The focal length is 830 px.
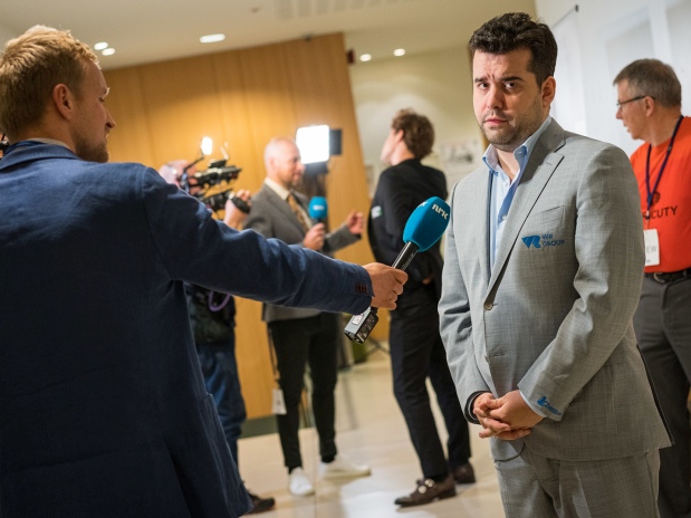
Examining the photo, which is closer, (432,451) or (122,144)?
(432,451)

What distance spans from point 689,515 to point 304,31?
5261 mm

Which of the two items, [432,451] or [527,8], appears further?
[527,8]

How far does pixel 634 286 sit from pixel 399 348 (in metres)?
2.38

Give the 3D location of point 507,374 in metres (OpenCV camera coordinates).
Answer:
(0.38, 0.27, 1.96)

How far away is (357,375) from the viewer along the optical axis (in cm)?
798

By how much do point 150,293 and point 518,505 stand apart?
103cm

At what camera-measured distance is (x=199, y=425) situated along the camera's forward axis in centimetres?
159

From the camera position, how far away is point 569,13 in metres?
4.76

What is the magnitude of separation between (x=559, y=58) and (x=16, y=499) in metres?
4.30

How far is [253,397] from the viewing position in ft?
23.7

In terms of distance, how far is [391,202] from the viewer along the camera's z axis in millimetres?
4144

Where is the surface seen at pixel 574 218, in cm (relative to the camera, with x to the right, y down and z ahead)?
(52, -9, 187)

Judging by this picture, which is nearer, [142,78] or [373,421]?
[373,421]

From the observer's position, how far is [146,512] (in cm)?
153

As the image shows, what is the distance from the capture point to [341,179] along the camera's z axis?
7.55 m

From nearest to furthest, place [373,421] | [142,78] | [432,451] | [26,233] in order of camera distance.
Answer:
[26,233] < [432,451] < [373,421] < [142,78]

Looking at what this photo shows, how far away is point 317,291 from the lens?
1689mm

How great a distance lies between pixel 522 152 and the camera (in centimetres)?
199

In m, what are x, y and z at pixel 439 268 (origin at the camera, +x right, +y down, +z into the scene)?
(0.47, 0.05, 4.13)

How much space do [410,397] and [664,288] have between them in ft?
4.68

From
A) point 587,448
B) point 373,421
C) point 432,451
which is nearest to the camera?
point 587,448

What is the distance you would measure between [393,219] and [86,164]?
2674 millimetres
